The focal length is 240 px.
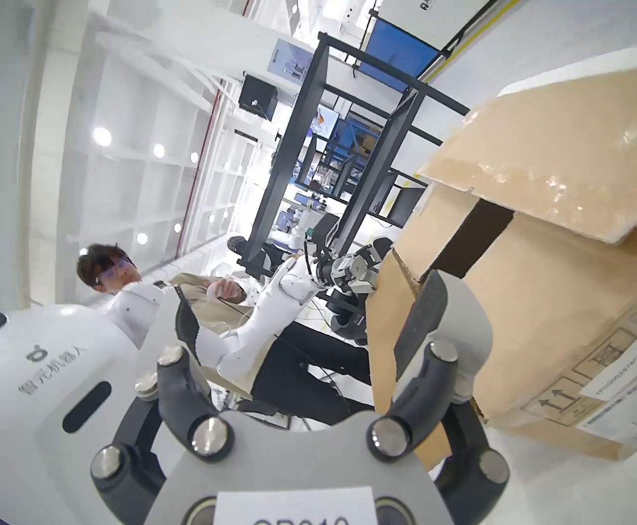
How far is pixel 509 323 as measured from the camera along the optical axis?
0.529 feet

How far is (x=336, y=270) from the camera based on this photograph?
0.485 m

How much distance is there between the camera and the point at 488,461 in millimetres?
60

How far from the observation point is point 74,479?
8.49 inches

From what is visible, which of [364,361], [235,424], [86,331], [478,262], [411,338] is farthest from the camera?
[364,361]

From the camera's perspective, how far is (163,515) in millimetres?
44

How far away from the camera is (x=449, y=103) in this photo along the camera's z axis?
0.717m

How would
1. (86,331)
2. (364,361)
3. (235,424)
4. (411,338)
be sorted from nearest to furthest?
(235,424)
(411,338)
(86,331)
(364,361)

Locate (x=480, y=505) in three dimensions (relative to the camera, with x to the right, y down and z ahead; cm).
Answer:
(4.1, 6.0, 5.2)

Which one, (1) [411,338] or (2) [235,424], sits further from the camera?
(1) [411,338]

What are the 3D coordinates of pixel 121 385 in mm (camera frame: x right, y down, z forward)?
(-241, 165, 300)

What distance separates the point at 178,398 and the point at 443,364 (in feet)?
0.249

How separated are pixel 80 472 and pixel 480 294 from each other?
16.69 inches

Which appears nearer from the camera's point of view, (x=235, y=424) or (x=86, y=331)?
(x=235, y=424)

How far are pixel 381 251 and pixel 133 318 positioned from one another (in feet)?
1.602

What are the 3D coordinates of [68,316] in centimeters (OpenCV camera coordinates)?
(-33.9, 8.3, 32.5)

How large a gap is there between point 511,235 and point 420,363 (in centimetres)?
18.4

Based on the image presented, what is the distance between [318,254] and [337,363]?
670mm

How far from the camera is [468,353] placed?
75 millimetres

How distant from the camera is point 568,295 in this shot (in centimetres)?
13.0

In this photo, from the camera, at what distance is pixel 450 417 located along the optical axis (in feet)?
0.252

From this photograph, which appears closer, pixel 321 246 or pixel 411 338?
pixel 411 338
